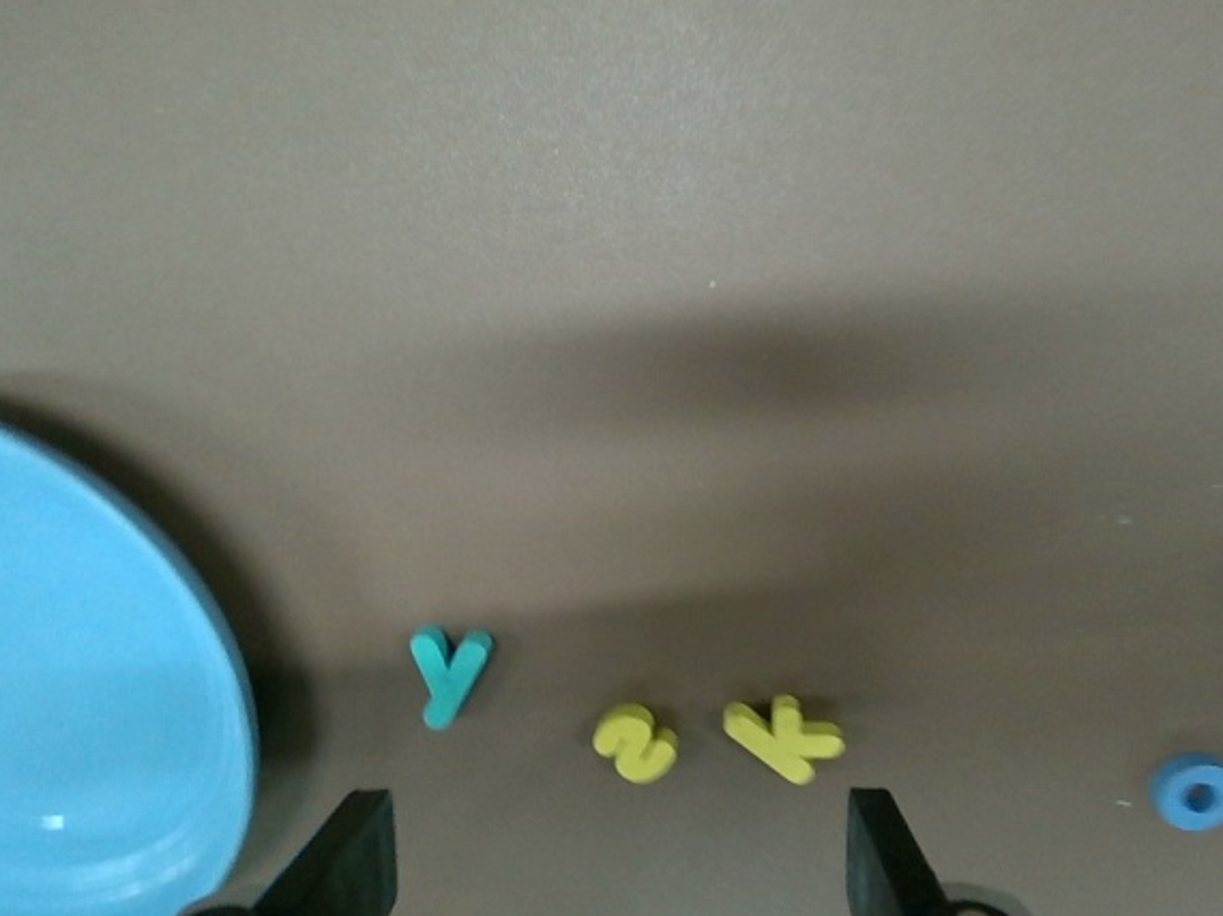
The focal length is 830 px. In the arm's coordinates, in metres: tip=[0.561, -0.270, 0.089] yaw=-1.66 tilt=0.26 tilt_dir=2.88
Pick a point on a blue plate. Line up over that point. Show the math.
Blue plate: pixel (116, 702)
Going straight down, the gripper lands at: (653, 597)
Gap right in the image: about -0.172 m
Gap up in the image: about -0.032 m
Image right, in the arm's axes = (cos(yaw), sin(yaw)) = (cos(-1.66), sin(-1.66)) = (-0.089, -0.996)
Image up, in the arm's axes = (-sin(yaw), cos(yaw)) = (0.996, -0.089)
Move = gap right * image right + gap up * image up = -0.172 * (-0.089, -0.996) + (-0.032) * (0.996, -0.089) = (-0.017, 0.174) m
Goal = tip + move = (0.561, -0.270) + (-0.017, 0.174) = (0.544, -0.096) m
Distance to move = sqrt((-0.017)^2 + 0.174^2) = 0.175 m
Already lined up (within 0.02 m)? 0.175 >= 0.02, so no
